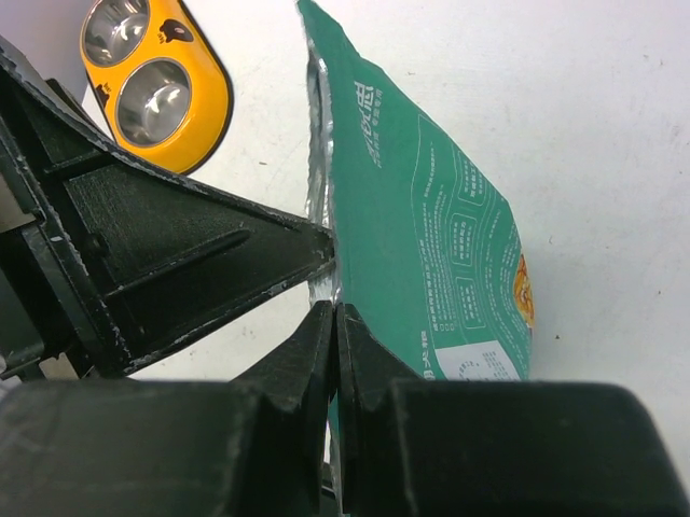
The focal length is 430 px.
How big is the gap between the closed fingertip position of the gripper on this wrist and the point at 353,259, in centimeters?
2.0

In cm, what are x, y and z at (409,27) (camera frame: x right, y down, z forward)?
(8.8, -30.3, 55.6)

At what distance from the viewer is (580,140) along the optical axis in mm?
469

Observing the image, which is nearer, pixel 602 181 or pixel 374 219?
pixel 374 219

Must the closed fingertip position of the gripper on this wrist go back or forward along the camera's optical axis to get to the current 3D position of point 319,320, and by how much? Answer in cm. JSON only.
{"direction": "back", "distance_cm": 2.7}

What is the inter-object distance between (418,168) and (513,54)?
1.336 feet

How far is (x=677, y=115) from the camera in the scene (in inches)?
17.44

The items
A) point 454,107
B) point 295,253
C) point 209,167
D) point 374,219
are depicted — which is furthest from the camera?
point 209,167

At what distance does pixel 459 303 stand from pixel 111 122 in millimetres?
627

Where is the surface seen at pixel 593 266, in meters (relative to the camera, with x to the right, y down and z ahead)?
(0.265, 0.010, 0.445)

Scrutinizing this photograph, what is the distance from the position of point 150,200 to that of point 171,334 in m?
0.04

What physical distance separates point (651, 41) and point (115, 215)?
1.885 ft

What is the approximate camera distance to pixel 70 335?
0.12 metres

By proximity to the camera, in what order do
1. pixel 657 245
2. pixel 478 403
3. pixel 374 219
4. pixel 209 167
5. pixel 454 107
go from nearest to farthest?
pixel 478 403
pixel 374 219
pixel 657 245
pixel 454 107
pixel 209 167

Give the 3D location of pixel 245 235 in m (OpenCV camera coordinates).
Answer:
(-0.033, -0.007, 0.142)

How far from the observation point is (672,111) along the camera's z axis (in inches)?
17.52

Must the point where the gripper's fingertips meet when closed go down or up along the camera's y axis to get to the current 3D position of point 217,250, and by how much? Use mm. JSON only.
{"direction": "up", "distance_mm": 21}

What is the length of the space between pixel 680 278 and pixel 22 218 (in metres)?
0.52

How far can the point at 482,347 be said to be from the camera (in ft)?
0.69

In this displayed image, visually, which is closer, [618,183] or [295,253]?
[295,253]

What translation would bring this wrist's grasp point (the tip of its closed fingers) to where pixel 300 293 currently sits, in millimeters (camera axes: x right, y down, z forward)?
(-51, 28, 394)

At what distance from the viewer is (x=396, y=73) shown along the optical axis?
0.55m

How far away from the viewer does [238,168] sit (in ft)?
1.98

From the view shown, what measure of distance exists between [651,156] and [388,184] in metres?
0.41

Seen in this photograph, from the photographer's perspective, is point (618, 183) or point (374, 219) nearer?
point (374, 219)

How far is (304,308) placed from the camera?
0.54m

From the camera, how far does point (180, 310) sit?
0.14 m
